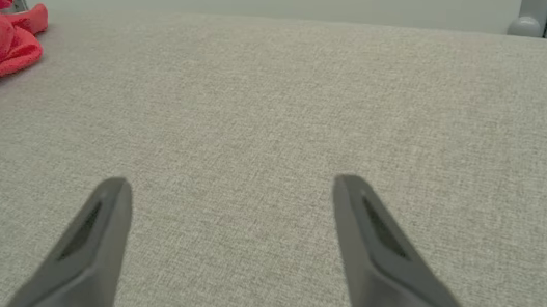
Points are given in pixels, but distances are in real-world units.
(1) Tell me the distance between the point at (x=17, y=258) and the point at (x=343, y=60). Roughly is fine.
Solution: about 10in
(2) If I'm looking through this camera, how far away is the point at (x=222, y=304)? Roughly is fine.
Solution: about 9in
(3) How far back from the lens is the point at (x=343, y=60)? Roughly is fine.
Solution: about 15in
